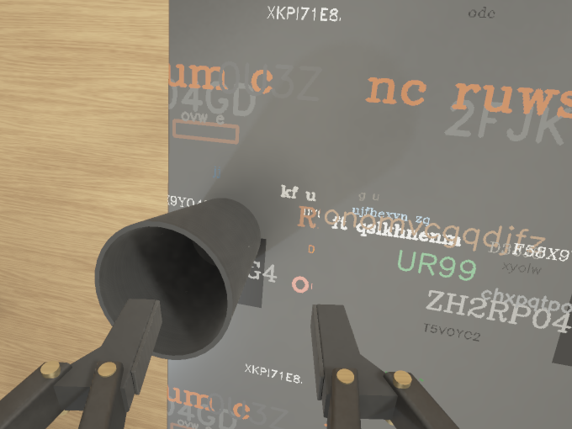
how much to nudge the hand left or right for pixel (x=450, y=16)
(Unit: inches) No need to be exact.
It's 5 inches to the right.
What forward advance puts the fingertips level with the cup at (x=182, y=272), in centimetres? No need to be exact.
I'd say 16 centimetres.
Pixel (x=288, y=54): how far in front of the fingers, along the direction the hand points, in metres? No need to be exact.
About 0.21 metres along the axis.
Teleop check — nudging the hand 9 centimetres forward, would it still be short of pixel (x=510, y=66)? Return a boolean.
True
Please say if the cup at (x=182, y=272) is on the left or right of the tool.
From what I can see, left.
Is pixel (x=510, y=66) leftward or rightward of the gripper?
Right, that's it.
